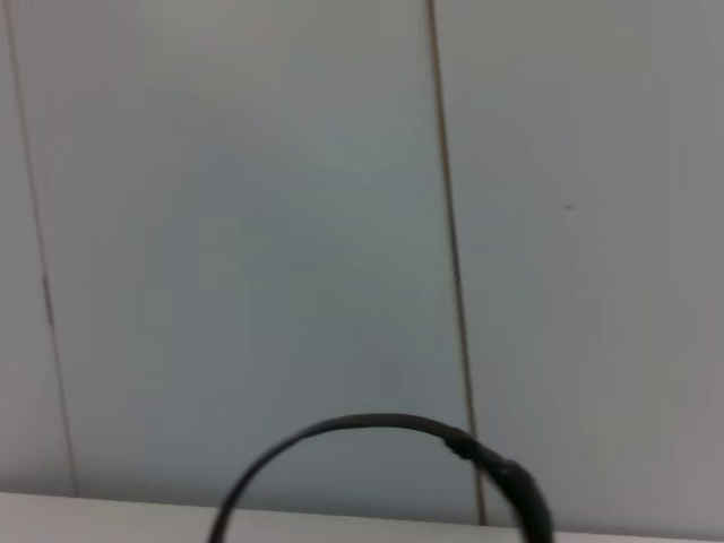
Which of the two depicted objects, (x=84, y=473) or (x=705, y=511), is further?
(x=84, y=473)

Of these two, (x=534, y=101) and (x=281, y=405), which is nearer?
(x=534, y=101)

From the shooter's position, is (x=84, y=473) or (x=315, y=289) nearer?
(x=315, y=289)

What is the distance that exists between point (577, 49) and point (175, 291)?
0.367m

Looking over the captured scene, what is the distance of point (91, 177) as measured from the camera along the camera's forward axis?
0.597m

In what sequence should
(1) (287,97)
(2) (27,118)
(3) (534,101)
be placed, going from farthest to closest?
(2) (27,118) → (1) (287,97) → (3) (534,101)

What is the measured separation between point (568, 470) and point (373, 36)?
13.38 inches

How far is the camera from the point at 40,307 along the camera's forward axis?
632 millimetres

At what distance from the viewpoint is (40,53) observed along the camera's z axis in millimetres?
598

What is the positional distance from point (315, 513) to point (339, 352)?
140mm

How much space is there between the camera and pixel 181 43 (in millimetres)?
554

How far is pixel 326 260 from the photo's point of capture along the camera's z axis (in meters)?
0.534

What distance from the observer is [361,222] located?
52.0 cm

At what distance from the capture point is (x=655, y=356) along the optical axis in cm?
45.9

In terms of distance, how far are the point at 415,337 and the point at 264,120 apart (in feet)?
0.676

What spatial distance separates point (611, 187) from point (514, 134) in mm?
73

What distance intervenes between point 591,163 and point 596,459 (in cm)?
20.5

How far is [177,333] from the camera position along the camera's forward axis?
591 mm

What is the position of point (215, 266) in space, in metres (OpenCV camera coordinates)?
(-0.128, -0.006, 0.569)

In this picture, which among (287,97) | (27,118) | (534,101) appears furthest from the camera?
(27,118)

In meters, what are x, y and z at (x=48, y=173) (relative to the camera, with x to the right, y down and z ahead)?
(-0.283, -0.088, 0.610)

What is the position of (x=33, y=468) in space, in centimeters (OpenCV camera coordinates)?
(-32.1, 18.7, 66.0)

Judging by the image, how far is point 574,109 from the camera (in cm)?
45.3
